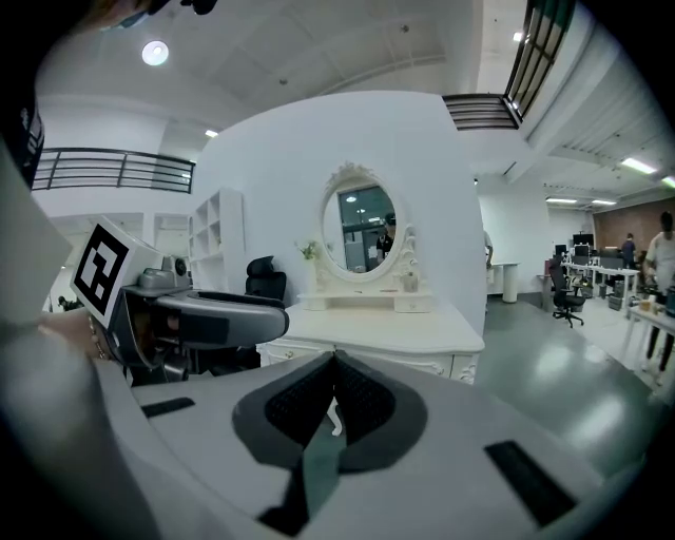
Query: Need depth of the spot at <283, 204> from the camera.
Result: About 117 cm.
Query: Need depth of the spot at <367, 220> from the camera.
Result: About 89 cm.
Query: Need depth of the spot at <280, 174> from the camera.
Result: About 116 cm.
Query: Need depth of the spot at <363, 317> from the camera.
Result: About 71 cm.
Query: Need depth of the spot at <480, 327> from the camera.
Result: About 66 cm.
Query: Need depth of the spot at <403, 223> from the camera.
Result: About 76 cm.
Query: Can you tell if the spot at <286, 193> is more than 85 cm away from the camera? Reply YES or NO.
Result: YES.
Query: Find the real distance, not the image one, between the spot at <283, 204> and the spot at <480, 327>.
Result: About 154 cm.
